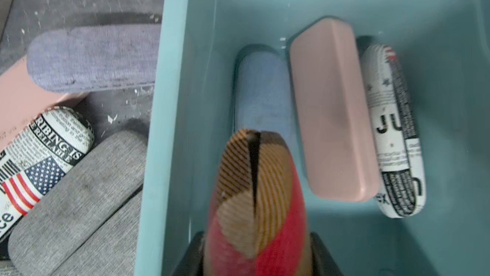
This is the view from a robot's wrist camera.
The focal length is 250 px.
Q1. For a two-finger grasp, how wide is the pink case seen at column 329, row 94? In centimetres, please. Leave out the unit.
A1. 6.7

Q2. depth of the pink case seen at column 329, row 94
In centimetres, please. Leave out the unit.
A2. 22.7

